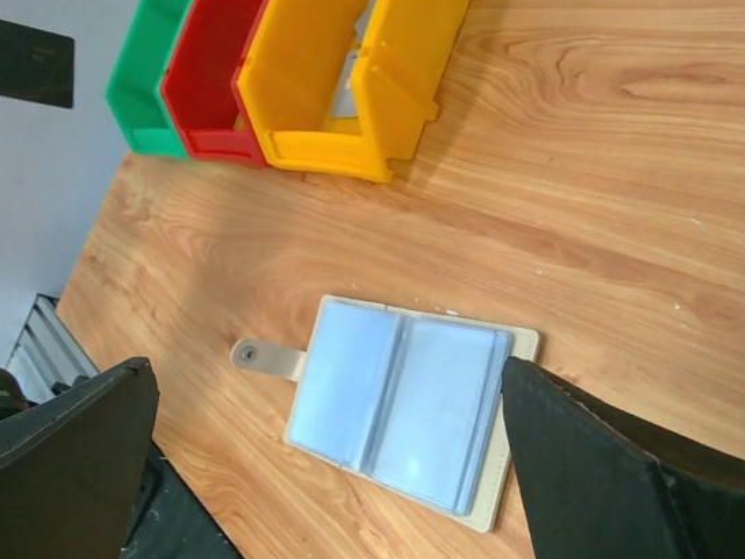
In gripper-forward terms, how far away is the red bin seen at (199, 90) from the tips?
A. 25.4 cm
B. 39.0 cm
B
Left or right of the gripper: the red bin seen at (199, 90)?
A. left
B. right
A
